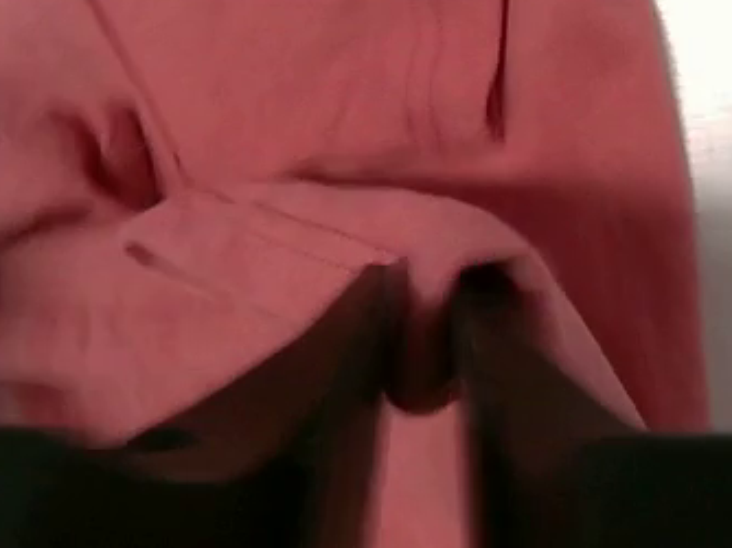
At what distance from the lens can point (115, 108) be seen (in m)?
0.257

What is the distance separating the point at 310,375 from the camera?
0.334ft

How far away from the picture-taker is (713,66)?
176mm

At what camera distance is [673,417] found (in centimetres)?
18.9

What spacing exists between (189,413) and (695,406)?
13.5 centimetres

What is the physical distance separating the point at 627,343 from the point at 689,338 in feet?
0.045

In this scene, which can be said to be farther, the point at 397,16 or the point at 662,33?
the point at 397,16

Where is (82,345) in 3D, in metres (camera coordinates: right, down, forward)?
(-0.084, 0.021, 0.270)

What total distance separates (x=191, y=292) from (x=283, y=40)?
0.250 ft

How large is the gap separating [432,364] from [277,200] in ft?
0.292

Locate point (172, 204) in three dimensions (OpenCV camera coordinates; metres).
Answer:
(-0.053, -0.020, 0.244)

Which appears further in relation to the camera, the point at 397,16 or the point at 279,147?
the point at 279,147

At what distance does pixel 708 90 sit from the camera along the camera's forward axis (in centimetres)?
17.8

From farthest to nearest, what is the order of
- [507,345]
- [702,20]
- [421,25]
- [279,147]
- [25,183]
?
[25,183], [279,147], [421,25], [702,20], [507,345]

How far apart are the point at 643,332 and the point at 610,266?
1.7 centimetres

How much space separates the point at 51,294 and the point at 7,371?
0.100 feet

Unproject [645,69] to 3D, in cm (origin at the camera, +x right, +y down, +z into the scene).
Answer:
(6.0, -4.4, 17.7)

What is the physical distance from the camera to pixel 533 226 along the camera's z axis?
19.6cm

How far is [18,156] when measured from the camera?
0.258m

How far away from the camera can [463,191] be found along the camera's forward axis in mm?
203

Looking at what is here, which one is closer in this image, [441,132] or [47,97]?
[441,132]

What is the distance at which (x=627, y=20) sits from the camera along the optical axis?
0.175 metres

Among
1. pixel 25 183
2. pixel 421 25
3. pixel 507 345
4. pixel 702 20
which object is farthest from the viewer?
pixel 25 183
